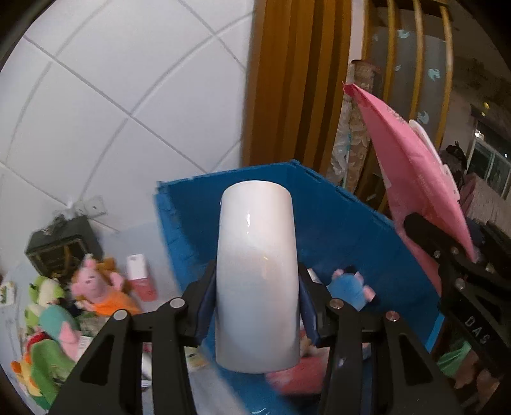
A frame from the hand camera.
To end up at the blue bin seen at [339, 232], should the white roll be nudged left or right? -> right
Is the white roll less than 9 cm wide from edge to edge? True or false? -> True.
Compared with the white roll, is the blue bin seen at [339, 232] closer to the camera or farther from it? -> farther
